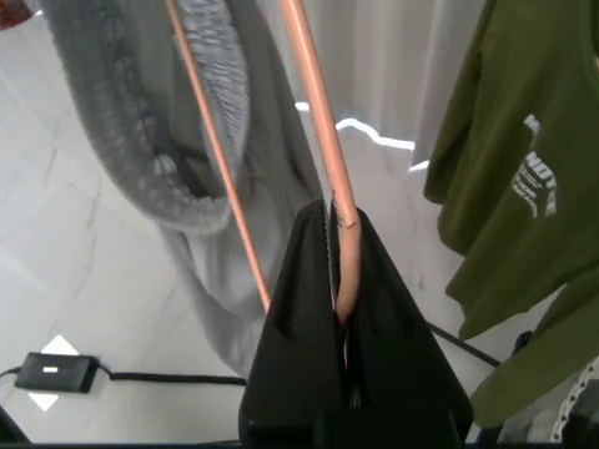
Which is further off, the spot at <15, 265> or the spot at <77, 151>?
Answer: the spot at <77, 151>
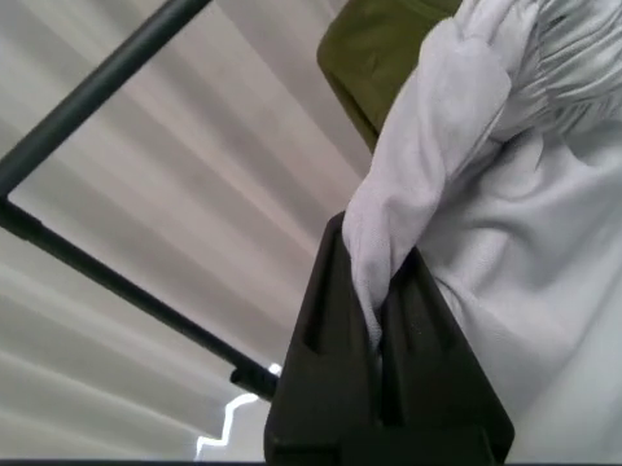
Which is further off, the spot at <58, 391> or the spot at <55, 61>?
Answer: the spot at <58, 391>
